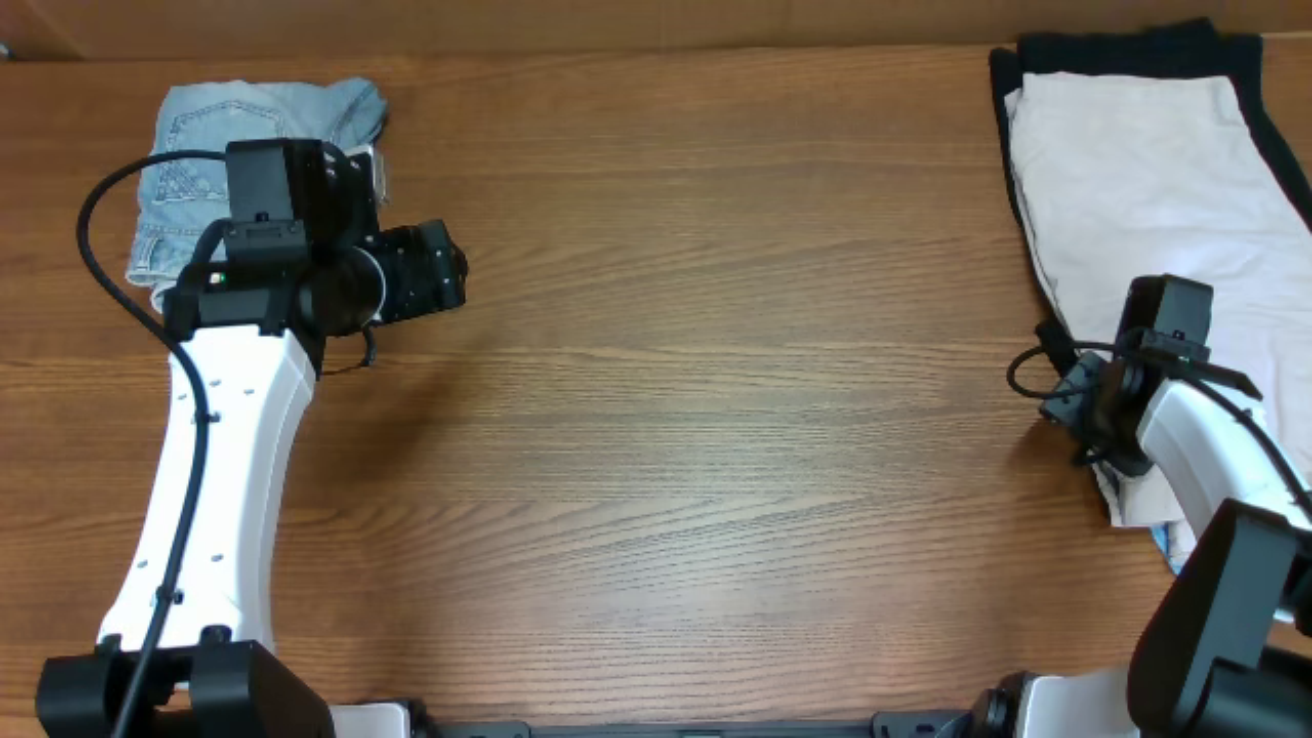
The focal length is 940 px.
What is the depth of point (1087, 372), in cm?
82.3
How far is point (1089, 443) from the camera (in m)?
0.820
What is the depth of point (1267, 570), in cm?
44.3
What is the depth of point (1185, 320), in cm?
69.7
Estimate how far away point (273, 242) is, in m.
0.572
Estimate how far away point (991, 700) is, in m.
0.710
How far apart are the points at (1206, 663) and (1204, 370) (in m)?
0.262
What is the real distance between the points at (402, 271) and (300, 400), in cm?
19.0
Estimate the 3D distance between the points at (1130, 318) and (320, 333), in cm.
59.7
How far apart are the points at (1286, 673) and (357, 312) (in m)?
0.578
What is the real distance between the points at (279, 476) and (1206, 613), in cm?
46.9
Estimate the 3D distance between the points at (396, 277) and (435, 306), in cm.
3.5
